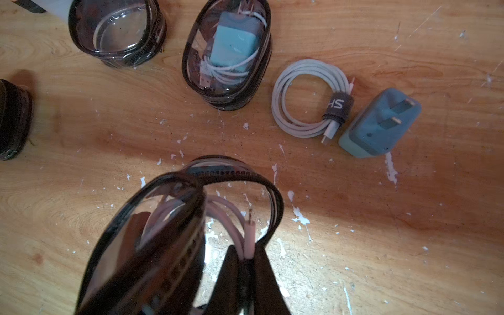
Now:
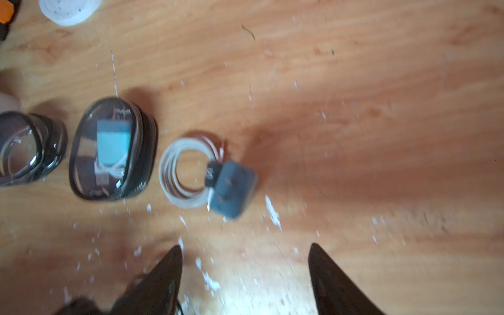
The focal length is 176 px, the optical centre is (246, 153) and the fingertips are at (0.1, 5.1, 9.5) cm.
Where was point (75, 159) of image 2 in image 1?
[190, 47]
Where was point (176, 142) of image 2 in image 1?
[300, 64]
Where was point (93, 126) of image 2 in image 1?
[214, 18]
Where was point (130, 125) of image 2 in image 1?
[260, 26]
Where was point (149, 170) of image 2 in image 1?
[256, 87]
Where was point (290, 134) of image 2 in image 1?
[438, 91]
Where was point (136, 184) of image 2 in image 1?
[244, 97]
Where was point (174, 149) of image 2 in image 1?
[294, 71]
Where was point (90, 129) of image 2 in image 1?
[209, 21]
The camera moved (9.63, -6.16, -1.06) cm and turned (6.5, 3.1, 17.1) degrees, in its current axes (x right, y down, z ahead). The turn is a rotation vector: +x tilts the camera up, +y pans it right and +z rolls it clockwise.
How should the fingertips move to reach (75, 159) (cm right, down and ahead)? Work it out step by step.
In image 1: (190, 47)
Lens distortion: small
Without the rotation = (190, 47) rotated by (-6.5, -3.1, -17.1) degrees = (158, 92)
Shift in x = 158 - 75 = 83 px
Pixels from centre = 158 - 246 = -88 px
Depth = (focal length × move right - pixels from centre × move ahead) / shift = (176 × 9.63 - (-88) × (-1.06)) / 83 = (1694.88 - 93.28) / 83 = 1601.6 / 83 = 19.3 cm
Right of the camera = (x - centre x) × depth / focal length = (75 - 246) × 19.3 / 176 = -18.8 cm
Down from the camera = (y - centre y) × depth / focal length = (159 - 153) × 19.3 / 176 = 0.7 cm
From the fingertips = (right, down, depth) - fingertips = (-18.8, 0.7, 19.3) - (0.1, 5.1, 9.5) = (-18.9, -4.4, 9.8) cm
Would the fingertips close on that exact spot? no
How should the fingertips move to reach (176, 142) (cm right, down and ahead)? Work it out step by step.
In image 1: (300, 64)
Lens distortion: small
Without the rotation = (300, 64) rotated by (-6.5, -3.1, -17.1) degrees = (264, 79)
Shift in x = 264 - 176 = 88 px
Pixels from centre = 264 - 246 = 18 px
Depth = (focal length × move right - pixels from centre × move ahead) / shift = (176 × 9.63 - 18 × (-1.06)) / 88 = (1694.88 - (-19.08)) / 88 = 1713.96 / 88 = 19.5 cm
Right of the camera = (x - centre x) × depth / focal length = (176 - 246) × 19.5 / 176 = -7.8 cm
Down from the camera = (y - centre y) × depth / focal length = (142 - 153) × 19.5 / 176 = -1.2 cm
From the fingertips = (right, down, depth) - fingertips = (-7.8, -1.2, 19.5) - (0.1, 5.1, 9.5) = (-7.9, -6.3, 10.0) cm
Would the fingertips close on that exact spot? no
